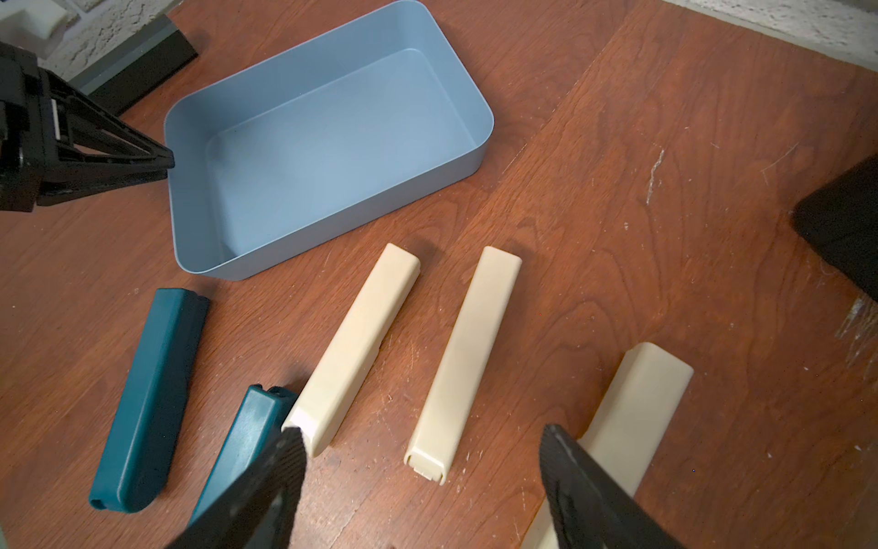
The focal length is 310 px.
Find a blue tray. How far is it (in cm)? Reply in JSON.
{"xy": [355, 122], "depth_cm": 30.5}
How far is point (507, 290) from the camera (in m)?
0.199
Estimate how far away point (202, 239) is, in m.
0.269
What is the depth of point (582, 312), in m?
0.227
